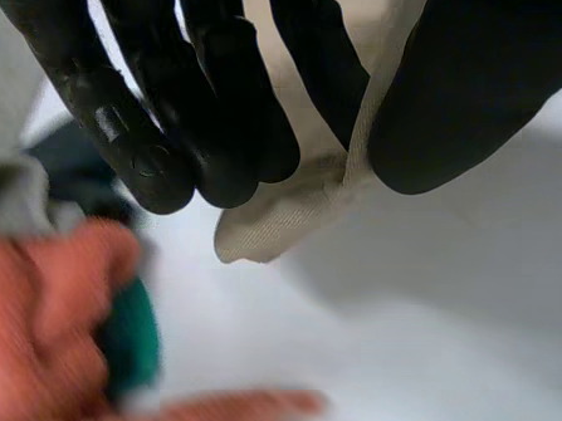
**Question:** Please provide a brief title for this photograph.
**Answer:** Black Gripper Grasping Beige Fabric

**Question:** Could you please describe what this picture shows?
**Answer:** The picture shows a black-fingered hand or gripper holding a piece of beige fabric over a white surface, with blurred orange, grey and green items at the left.

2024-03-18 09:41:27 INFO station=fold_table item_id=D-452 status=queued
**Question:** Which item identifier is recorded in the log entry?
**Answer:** The recorded item identifier is D-452.

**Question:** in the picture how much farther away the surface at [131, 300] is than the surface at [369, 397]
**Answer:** 80 millimeters

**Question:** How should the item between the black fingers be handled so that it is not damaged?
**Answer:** The fabric should be pinched gently and lifted slowly so that it is not stretched or snagged.

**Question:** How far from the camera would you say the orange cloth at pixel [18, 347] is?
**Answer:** 215 millimeters

